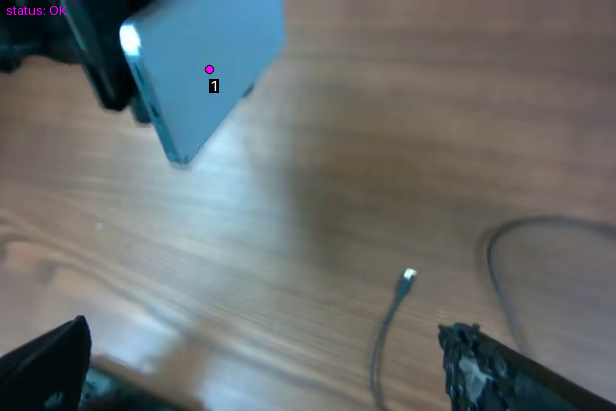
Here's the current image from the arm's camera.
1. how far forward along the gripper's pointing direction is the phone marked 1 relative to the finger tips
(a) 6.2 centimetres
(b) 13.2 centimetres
(b)
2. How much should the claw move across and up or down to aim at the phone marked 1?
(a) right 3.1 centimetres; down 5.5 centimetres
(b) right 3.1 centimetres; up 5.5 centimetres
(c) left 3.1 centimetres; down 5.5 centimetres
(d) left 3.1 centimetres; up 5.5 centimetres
(d)
